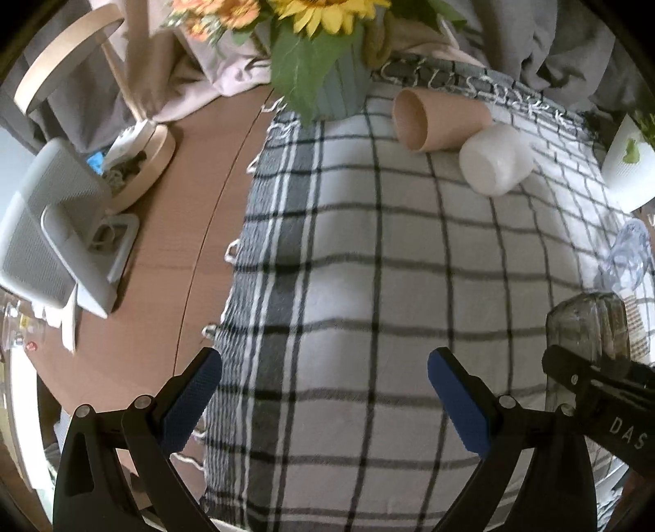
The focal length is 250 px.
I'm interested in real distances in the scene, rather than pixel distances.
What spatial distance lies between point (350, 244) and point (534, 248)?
19.1 cm

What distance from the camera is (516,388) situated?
0.15 m

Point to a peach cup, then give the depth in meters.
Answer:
[438,119], 0.185 meters

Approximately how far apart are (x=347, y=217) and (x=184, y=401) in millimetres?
191

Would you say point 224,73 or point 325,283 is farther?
point 224,73

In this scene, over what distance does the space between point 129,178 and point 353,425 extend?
0.40 metres

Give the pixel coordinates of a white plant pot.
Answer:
(626, 164)

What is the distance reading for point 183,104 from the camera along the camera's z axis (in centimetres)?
34.4

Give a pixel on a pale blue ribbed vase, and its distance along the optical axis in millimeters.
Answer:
(340, 90), 231 millimeters

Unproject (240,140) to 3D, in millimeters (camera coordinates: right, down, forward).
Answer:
(-115, -187, 293)

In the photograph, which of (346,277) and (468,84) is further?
(468,84)

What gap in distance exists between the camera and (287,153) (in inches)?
10.26

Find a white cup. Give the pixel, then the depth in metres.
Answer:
[495, 160], 0.168 metres

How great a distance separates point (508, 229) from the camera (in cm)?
19.8

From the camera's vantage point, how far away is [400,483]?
0.14 metres

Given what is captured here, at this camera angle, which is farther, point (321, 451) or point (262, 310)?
point (262, 310)

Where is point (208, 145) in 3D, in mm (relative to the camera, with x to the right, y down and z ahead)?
(-169, -193, 302)

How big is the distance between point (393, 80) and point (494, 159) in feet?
0.80

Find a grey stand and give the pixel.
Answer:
[53, 229]

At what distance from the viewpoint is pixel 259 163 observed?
0.856 feet

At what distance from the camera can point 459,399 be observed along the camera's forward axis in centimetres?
7.4

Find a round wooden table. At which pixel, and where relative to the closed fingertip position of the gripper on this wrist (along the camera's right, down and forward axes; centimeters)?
[193, 229], offset (-14.5, -8.8, 11.7)

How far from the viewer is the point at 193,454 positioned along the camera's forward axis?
164 mm
